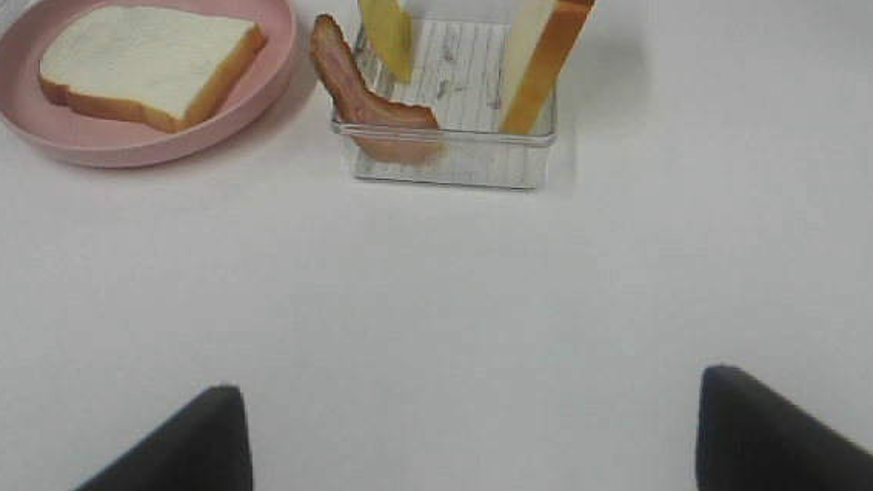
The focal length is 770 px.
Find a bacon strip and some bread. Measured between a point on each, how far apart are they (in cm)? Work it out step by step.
Bacon strip: at (361, 106), depth: about 45.7 cm
Bread: at (151, 65), depth: about 51.6 cm
Gap across the image: about 15.1 cm
Depth gap = 51.6 - 45.7 = 5.9 cm
Distance = sqrt(gap across the image^2 + depth gap^2) = sqrt(15.1^2 + 5.9^2) = 16.2 cm
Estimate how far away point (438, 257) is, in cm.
44.4
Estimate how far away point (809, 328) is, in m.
0.410
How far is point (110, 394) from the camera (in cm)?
39.0
